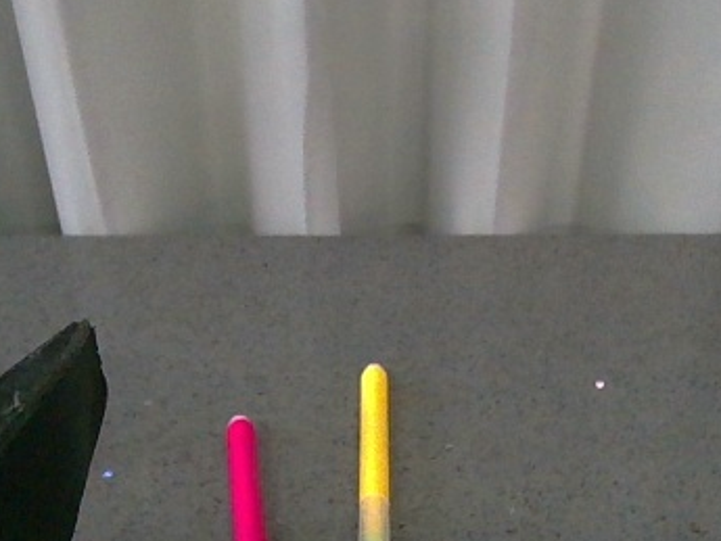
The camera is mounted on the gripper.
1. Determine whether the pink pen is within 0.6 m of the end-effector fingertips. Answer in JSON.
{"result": true}
